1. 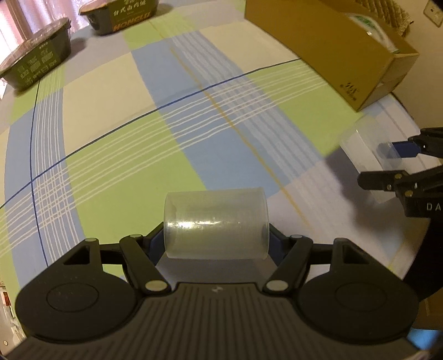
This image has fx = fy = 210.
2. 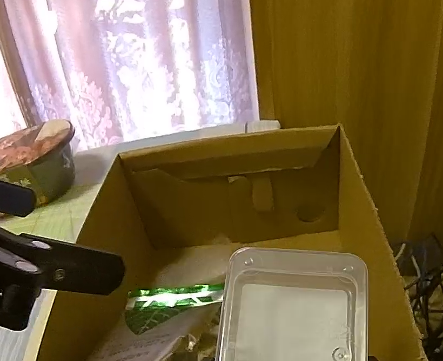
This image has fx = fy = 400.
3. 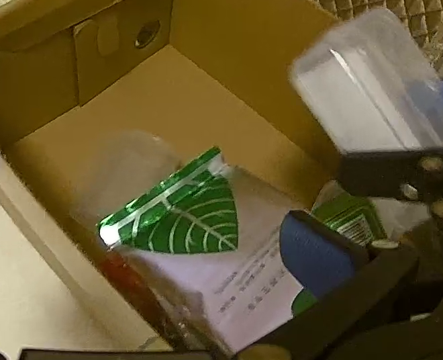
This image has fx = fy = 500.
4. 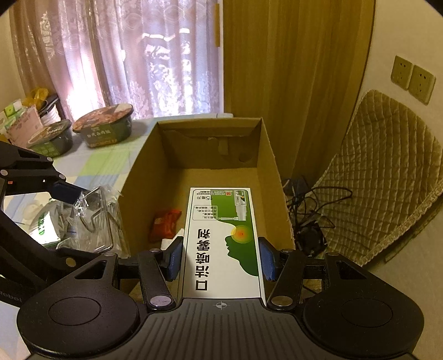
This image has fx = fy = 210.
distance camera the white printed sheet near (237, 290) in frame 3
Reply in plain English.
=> The distance between the lens and the white printed sheet near (237, 290) in frame 3 is 216 millimetres.
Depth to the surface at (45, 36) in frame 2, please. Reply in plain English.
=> The distance from the camera to the surface at (45, 36) in frame 2 comes out to 1363 millimetres.
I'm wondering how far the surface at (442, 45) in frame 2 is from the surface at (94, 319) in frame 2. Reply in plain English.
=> The distance from the surface at (94, 319) in frame 2 to the surface at (442, 45) in frame 2 is 631 millimetres.
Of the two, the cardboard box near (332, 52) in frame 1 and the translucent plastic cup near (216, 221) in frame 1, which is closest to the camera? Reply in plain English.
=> Of the cardboard box near (332, 52) in frame 1 and the translucent plastic cup near (216, 221) in frame 1, the lower depth value goes to the translucent plastic cup.
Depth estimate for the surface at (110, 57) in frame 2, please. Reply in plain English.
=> As far as I can tell, the surface at (110, 57) in frame 2 is 1461 millimetres from the camera.
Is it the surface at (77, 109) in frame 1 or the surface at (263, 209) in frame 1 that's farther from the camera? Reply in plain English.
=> Of the surface at (77, 109) in frame 1 and the surface at (263, 209) in frame 1, the more distant from the viewpoint is the surface at (77, 109) in frame 1.
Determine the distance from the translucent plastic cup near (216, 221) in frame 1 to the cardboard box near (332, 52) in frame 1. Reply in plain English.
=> The distance separating the translucent plastic cup near (216, 221) in frame 1 and the cardboard box near (332, 52) in frame 1 is roughly 317 millimetres.
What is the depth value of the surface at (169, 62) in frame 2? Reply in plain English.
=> The distance from the camera to the surface at (169, 62) in frame 2 is 1467 millimetres.
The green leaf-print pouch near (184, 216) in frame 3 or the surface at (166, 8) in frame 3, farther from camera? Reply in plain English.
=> Seen from the camera, of the green leaf-print pouch near (184, 216) in frame 3 and the surface at (166, 8) in frame 3 the further one is the surface at (166, 8) in frame 3.
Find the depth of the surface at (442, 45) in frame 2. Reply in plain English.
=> The camera depth at the surface at (442, 45) in frame 2 is 571 millimetres.
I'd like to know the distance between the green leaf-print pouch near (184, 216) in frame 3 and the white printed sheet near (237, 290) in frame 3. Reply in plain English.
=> The straight-line distance between the green leaf-print pouch near (184, 216) in frame 3 and the white printed sheet near (237, 290) in frame 3 is 56 millimetres.
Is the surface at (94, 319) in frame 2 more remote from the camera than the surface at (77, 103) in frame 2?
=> no
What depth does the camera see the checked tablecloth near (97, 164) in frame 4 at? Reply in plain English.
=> The camera is separated from the checked tablecloth near (97, 164) in frame 4 by 504 millimetres.
